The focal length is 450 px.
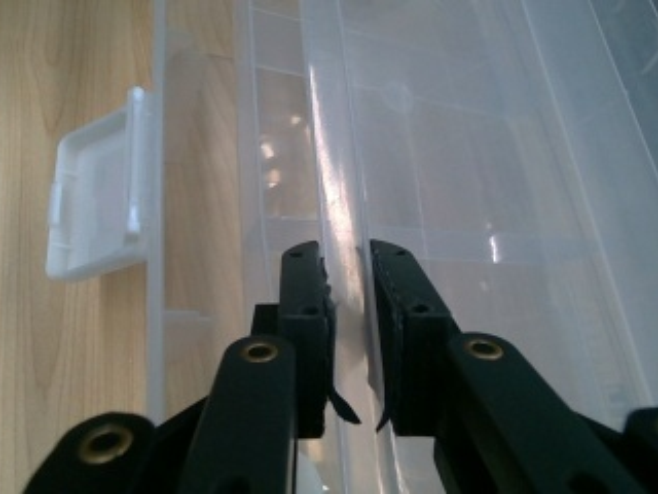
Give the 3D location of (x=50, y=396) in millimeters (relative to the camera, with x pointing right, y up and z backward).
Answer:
(-130, -70, -201)

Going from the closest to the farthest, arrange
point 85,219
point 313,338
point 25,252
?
point 313,338, point 85,219, point 25,252

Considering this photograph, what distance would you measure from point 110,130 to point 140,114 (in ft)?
0.090

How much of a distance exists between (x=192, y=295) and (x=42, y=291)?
0.074 m

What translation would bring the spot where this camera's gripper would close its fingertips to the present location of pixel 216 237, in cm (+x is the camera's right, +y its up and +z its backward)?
(-7.0, 1.2, -15.3)

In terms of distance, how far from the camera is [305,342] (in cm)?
7.8

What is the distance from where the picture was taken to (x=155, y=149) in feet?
0.529

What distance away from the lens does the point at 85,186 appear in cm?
18.5

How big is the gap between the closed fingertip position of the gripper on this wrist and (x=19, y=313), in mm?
182

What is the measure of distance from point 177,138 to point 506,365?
258mm

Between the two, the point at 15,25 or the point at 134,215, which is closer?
the point at 134,215

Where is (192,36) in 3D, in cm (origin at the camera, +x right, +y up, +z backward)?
(-9.8, 15.0, -31.2)

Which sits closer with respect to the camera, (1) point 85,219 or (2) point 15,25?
(1) point 85,219

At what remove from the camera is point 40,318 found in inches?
8.29

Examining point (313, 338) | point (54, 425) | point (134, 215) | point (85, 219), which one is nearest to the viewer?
point (313, 338)

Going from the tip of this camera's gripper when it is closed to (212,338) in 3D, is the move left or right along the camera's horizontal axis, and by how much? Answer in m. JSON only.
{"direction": "left", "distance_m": 0.067}

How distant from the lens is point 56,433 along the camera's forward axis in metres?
0.197

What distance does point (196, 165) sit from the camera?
0.910ft

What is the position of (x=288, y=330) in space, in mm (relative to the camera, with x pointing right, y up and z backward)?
(-7, -15, -78)

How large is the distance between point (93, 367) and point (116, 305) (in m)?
0.032

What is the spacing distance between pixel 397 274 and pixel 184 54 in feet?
0.912

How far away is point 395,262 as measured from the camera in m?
0.098

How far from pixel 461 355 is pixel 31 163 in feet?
0.832

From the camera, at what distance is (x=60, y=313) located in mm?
215

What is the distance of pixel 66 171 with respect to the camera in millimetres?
189

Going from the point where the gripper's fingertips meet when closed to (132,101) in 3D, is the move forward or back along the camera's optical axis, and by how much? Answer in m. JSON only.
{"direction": "forward", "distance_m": 0.055}

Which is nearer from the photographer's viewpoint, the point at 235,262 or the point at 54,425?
the point at 54,425
